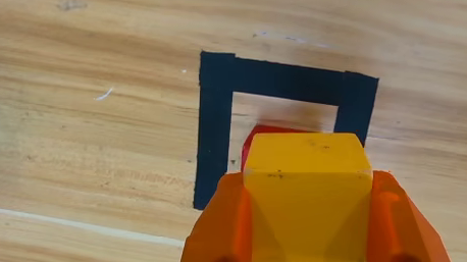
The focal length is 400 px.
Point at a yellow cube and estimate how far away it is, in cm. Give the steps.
Pixel: (307, 180)
Edge pixels: (252, 203), (368, 203)
Span in pixels = 368 − 252 = 116 px
Actual span ≈ 4.0 cm
Depth = focal length × actual span ÷ span in pixels = 400 × 4.0 ÷ 116 = 13.8 cm
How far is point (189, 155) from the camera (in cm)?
25.3
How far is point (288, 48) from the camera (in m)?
0.223
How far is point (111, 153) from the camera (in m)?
0.258
